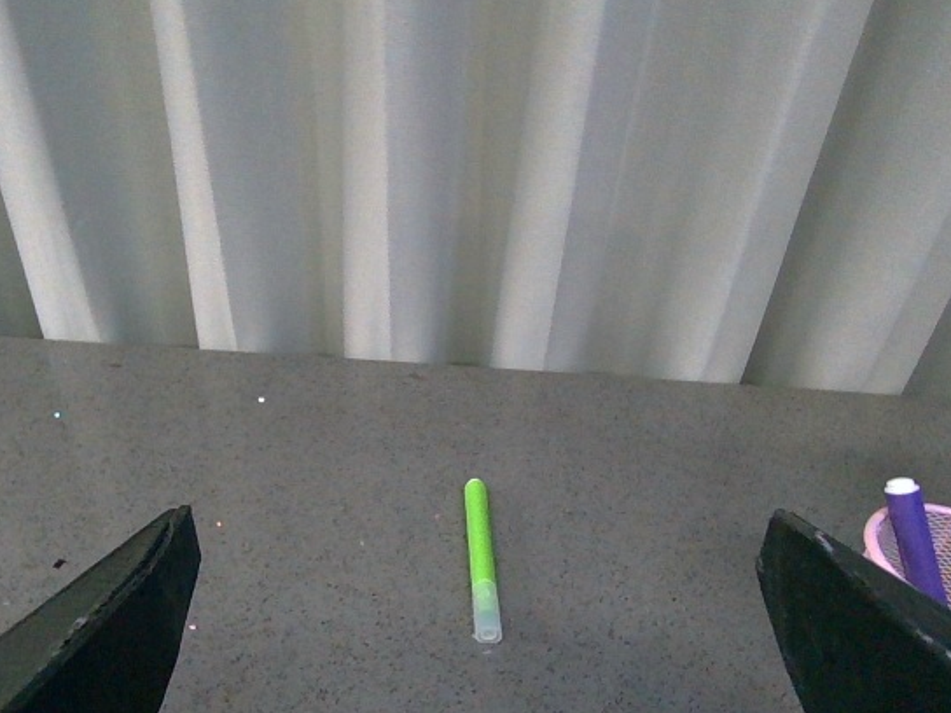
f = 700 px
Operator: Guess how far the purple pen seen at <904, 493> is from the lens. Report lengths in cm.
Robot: 35.8
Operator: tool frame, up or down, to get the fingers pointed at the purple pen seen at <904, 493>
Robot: down
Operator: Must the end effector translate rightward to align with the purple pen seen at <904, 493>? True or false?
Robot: true
